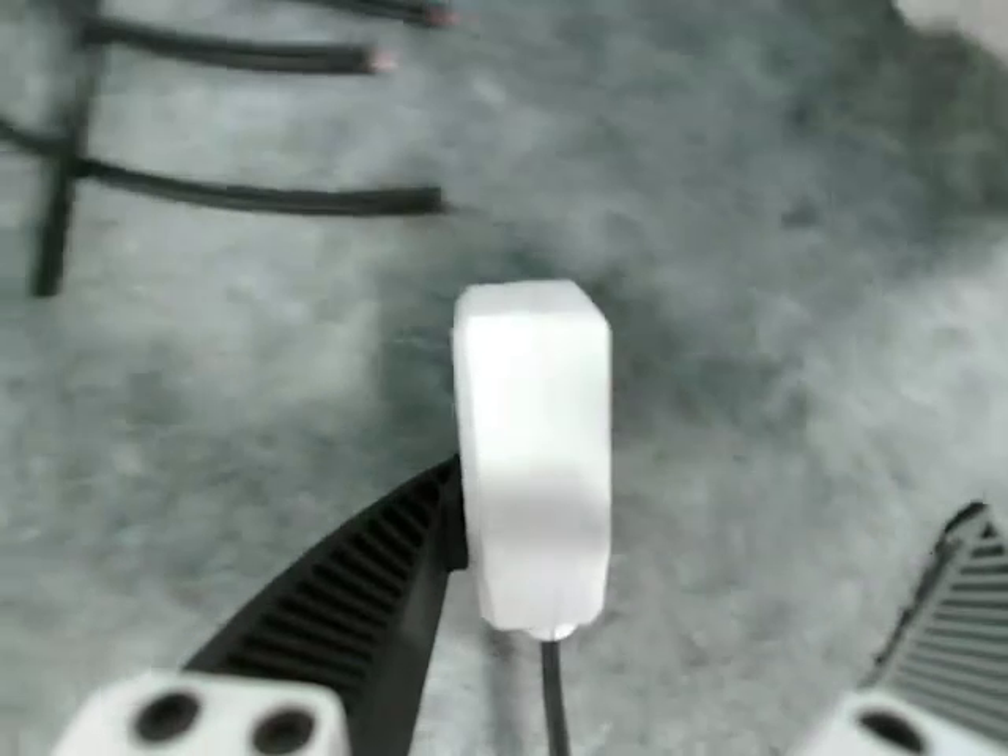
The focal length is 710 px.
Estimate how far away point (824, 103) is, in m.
0.106
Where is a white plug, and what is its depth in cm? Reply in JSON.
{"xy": [529, 339], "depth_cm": 9.6}
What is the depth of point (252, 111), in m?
0.113
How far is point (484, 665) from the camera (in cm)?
14.1
